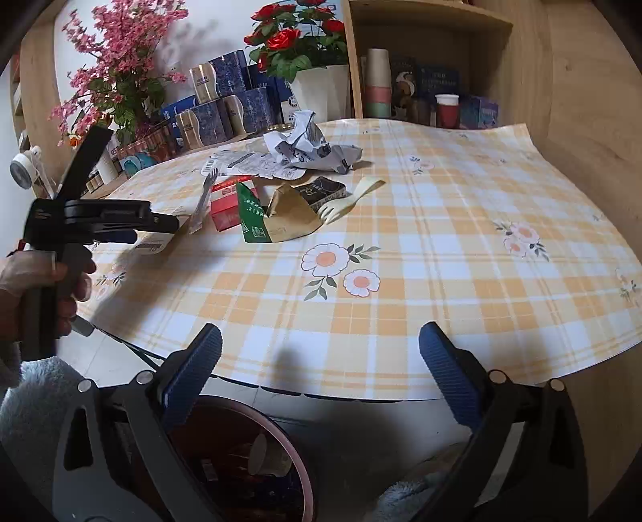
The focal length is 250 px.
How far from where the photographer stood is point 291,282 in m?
0.189

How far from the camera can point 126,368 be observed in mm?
659

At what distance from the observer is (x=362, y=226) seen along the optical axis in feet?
0.757

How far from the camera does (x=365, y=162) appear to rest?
1.156 feet

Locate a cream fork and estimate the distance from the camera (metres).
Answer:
[344,201], 0.260 metres

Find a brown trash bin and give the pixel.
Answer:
[276, 442]

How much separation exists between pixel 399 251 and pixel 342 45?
543 millimetres

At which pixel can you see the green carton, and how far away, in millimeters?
(250, 209), 209 millimeters

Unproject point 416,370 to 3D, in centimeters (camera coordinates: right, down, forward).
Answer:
(5.4, 6.5, 12.4)

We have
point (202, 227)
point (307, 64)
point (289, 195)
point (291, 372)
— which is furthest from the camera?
point (307, 64)

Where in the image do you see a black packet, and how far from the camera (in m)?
(323, 189), 0.259 m

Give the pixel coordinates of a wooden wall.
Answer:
[593, 121]

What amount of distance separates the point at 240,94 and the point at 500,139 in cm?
81.2

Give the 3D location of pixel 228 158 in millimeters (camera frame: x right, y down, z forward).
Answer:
(-147, -157, 350)

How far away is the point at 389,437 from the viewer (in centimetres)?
45.3

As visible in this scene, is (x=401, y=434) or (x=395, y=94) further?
(x=395, y=94)

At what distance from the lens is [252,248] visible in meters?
0.226

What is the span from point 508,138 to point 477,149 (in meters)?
0.190

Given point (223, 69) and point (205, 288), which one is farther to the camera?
point (223, 69)

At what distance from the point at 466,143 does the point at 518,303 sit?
0.411m

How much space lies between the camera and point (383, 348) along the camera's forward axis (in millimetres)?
138

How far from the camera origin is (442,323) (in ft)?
0.469
